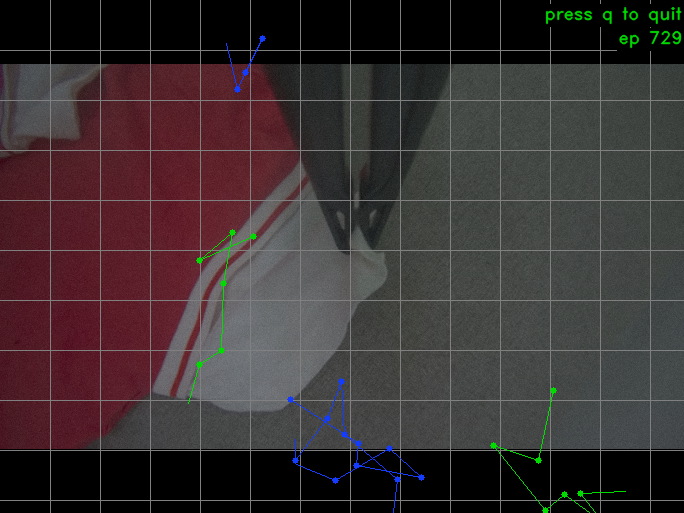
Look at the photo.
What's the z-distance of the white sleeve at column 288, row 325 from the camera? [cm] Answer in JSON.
{"result_cm": 15.7}
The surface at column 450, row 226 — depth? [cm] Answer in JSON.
{"result_cm": 16.0}
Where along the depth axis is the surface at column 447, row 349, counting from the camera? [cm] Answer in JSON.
{"result_cm": 16.2}
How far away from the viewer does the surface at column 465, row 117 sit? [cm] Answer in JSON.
{"result_cm": 16.0}
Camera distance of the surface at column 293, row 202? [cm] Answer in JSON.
{"result_cm": 15.7}
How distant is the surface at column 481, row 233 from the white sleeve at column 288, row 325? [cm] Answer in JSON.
{"result_cm": 13.1}
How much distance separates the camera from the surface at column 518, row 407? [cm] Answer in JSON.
{"result_cm": 17.2}
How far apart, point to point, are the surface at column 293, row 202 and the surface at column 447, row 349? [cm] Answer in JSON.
{"result_cm": 13.1}
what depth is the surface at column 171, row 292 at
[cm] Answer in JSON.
{"result_cm": 16.0}
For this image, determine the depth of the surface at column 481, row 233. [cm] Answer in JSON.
{"result_cm": 16.2}
